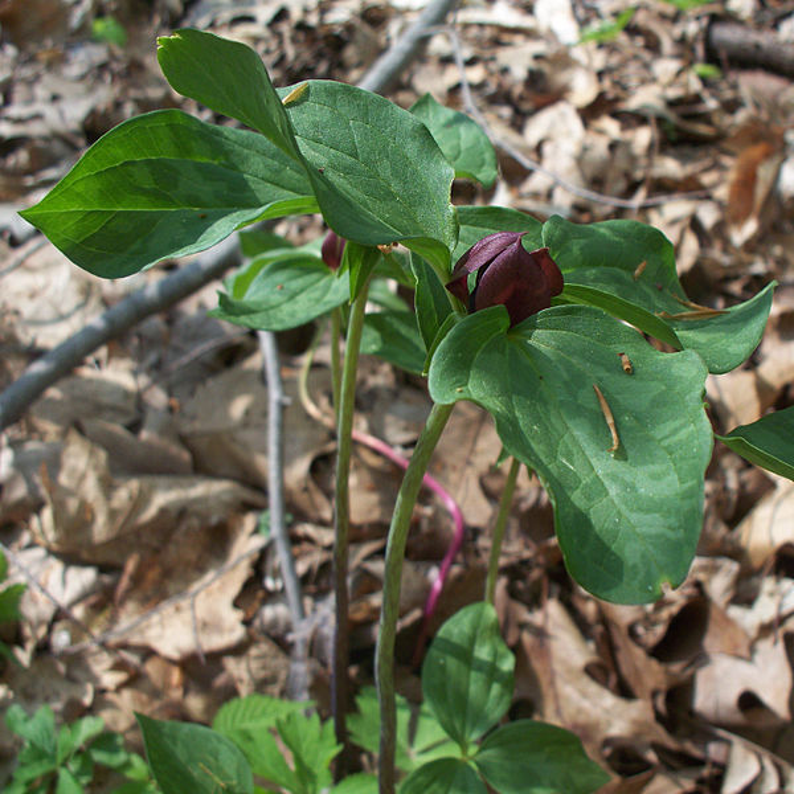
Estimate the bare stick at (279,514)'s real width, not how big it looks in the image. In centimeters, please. about 0.7 cm
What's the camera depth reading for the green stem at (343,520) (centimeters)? about 43.5 cm
